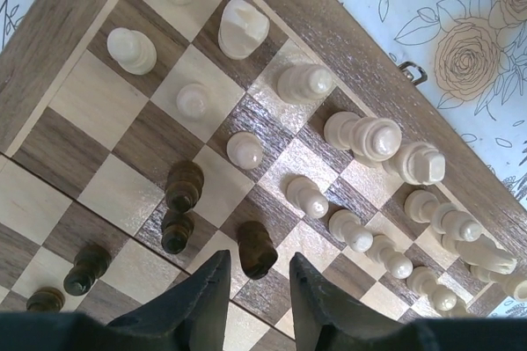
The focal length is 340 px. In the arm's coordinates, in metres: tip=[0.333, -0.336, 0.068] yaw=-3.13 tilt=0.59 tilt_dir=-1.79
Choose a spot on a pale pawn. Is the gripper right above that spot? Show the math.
Pale pawn: pixel (130, 47)
Where the gripper would land: (259, 258)
Gap right in the picture ~ -0.046 m
Gap up in the picture ~ 0.083 m
Picture right, in the arm's axes = (cos(yaw), sin(yaw)) = (cos(-3.13), sin(-3.13)) = (-1.000, -0.012)
Picture up, in the arm's axes = (-sin(yaw), cos(yaw)) = (0.012, -1.000)
Move = gap right * picture right + gap up * picture up = -0.046 * (-1.000, -0.012) + 0.083 * (0.012, -1.000) = (0.047, -0.082) m
Target = tip + move = (0.333, -0.336) + (0.047, -0.082) = (0.380, -0.418) m
Length of the move = sqrt(0.047**2 + (-0.082)**2) = 0.095 m
Lined up (within 0.02 m)? 0.095 >= 0.02, so no
